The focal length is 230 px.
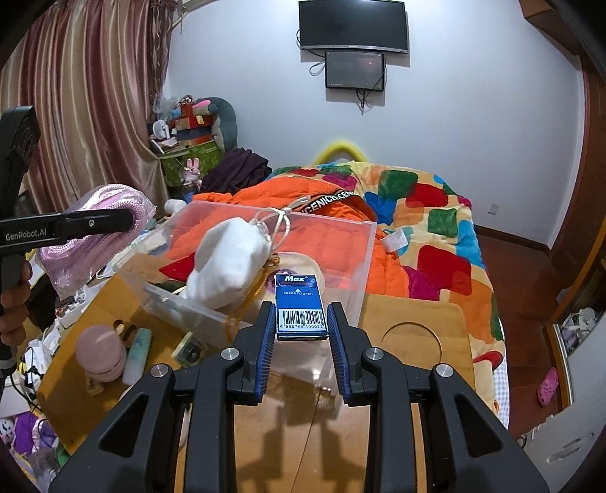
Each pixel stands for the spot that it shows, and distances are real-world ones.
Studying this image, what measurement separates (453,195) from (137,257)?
32.88 inches

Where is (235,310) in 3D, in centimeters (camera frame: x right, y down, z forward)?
(-4.4, 4.1, 15.7)

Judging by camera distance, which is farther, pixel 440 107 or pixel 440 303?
pixel 440 107

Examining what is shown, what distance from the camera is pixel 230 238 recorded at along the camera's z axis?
16.1 centimetres

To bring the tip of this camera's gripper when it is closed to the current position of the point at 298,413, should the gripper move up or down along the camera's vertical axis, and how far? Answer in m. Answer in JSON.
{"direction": "down", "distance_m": 0.098}

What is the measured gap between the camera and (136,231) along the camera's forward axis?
0.517 feet

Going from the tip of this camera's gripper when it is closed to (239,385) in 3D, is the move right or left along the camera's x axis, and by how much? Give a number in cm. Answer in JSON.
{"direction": "left", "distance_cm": 2.0}

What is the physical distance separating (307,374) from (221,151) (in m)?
1.859

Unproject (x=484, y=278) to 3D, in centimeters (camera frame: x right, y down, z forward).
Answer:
(46.7, 6.7, 45.0)

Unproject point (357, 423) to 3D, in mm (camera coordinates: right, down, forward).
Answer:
(49, 142, 152)

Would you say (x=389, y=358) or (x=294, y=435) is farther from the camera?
(x=294, y=435)

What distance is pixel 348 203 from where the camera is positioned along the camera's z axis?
1.512 ft

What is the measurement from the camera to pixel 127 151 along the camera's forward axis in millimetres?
1360

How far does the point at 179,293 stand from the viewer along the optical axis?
0.200 m

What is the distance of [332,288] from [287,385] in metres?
0.128

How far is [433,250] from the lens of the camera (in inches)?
21.34

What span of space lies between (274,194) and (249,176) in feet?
2.340

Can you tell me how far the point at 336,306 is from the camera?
0.113m

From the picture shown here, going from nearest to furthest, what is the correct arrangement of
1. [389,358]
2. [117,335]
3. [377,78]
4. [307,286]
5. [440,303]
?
[389,358]
[307,286]
[117,335]
[440,303]
[377,78]

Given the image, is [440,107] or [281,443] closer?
[281,443]

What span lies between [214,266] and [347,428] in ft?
0.548

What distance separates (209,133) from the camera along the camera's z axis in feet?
5.343

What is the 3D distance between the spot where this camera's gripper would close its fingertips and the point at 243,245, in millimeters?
64

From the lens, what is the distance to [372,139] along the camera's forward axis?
148.1 centimetres

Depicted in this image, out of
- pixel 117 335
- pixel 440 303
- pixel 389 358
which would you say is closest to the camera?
pixel 389 358

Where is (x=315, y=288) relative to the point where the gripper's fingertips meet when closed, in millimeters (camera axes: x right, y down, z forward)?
(9, -15, 8)
